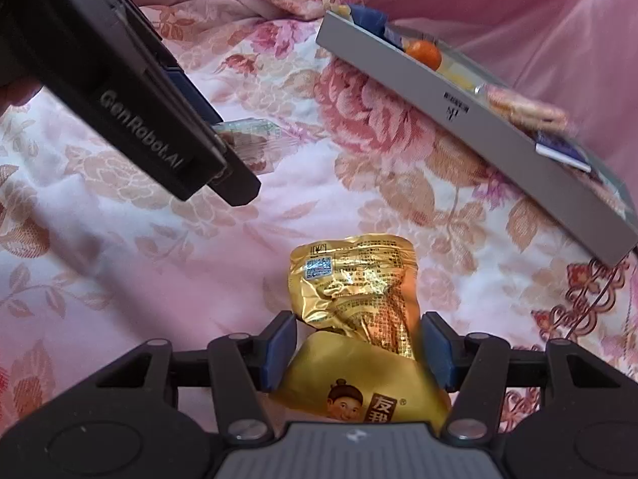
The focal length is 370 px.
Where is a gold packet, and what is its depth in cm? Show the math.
Pixel: (353, 286)
Opposite edges: (290, 296), (415, 296)
Size in the image = 415 - 290 = 125 px
True size ≈ 4.9 cm
Depth = focal length * true size / size in the image = 370 * 4.9 / 125 = 14.5 cm
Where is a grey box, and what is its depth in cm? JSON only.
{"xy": [608, 233], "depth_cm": 23.6}
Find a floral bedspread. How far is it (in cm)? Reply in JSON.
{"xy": [75, 258], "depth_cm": 13.8}
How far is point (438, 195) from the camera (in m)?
0.31
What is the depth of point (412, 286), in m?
0.15
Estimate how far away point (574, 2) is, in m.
0.38
